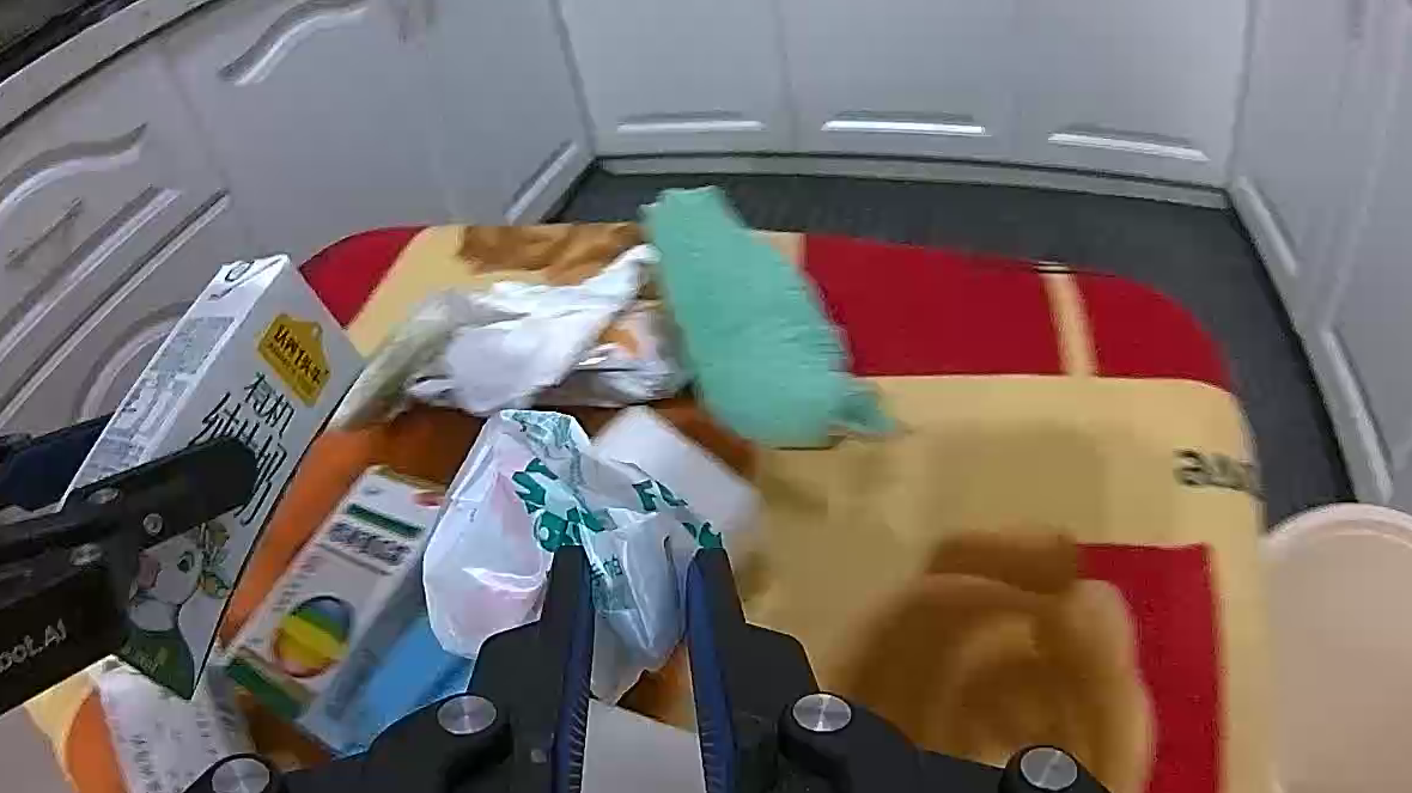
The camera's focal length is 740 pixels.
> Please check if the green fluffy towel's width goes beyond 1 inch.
Yes.
